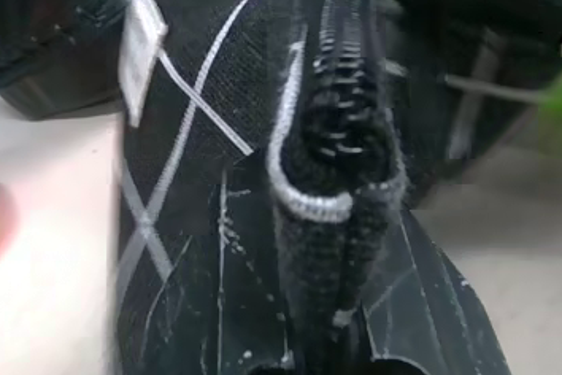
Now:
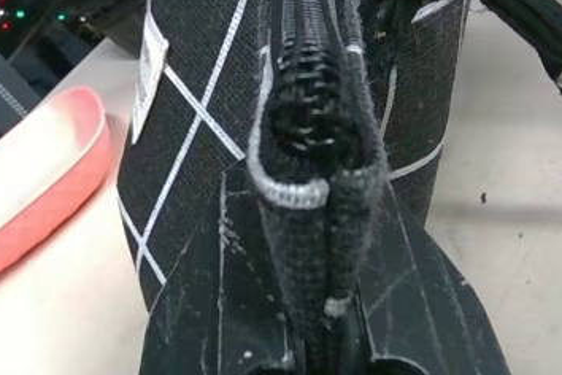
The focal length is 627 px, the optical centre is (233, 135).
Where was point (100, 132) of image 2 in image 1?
out of view
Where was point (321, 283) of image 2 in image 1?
on the gripper
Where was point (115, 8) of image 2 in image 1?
[9, 69]
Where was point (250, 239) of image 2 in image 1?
on the gripper
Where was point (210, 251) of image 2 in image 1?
on the gripper
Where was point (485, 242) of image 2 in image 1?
out of view
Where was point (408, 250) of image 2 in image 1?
on the gripper
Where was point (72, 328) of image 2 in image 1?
out of view
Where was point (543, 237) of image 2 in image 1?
out of view
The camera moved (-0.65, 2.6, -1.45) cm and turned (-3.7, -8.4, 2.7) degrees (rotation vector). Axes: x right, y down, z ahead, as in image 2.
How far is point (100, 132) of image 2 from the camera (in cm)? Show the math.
Same point in image 1: out of view, so can't triangulate
Depth by eye ≈ 35.4 cm
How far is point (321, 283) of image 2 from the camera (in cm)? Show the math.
Same point in image 1: it moves with the camera, so can't triangulate
Depth by eye ≈ 6.2 cm
